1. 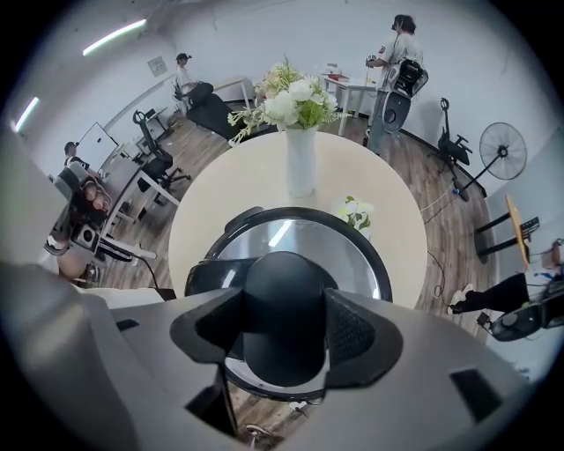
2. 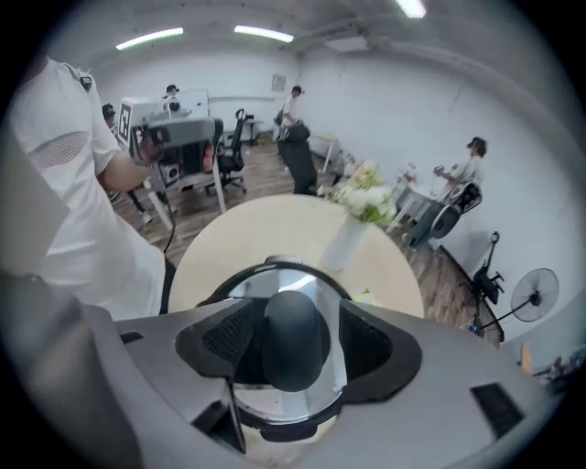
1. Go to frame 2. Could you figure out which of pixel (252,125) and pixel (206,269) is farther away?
That's pixel (252,125).
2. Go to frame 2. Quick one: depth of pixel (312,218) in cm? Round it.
Close to 71 cm.
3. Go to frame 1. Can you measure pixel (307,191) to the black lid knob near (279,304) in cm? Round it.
roughly 41 cm
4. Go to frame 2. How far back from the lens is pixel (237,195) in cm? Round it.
Depth: 199 cm.
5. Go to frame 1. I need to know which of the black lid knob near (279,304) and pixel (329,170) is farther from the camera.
It would be pixel (329,170).
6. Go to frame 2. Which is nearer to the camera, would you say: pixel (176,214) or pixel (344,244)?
Pixel (344,244) is nearer.
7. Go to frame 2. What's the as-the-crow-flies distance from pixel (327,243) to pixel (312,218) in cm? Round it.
16 cm or so.
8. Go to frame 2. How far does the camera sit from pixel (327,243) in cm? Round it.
About 62 cm.
